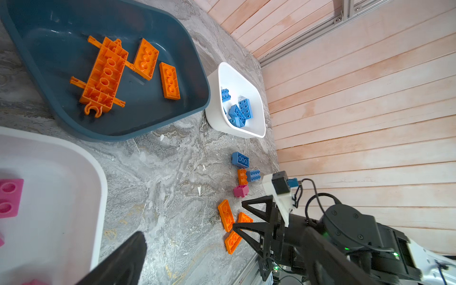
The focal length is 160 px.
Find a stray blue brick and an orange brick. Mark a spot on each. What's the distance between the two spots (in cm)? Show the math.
Stray blue brick: pixel (239, 159), depth ≈ 46.6 cm
Orange brick: pixel (227, 217), depth ≈ 39.0 cm
Offset in the image plane ≈ 13.1 cm
Depth offset = 46.6 − 39.0 = 7.6 cm
Total distance = √(offset in the image plane² + depth offset²) = √(13.1² + 7.6²) = 15.1 cm
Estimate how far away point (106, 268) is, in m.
0.07
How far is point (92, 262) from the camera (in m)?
0.14
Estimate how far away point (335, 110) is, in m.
0.70
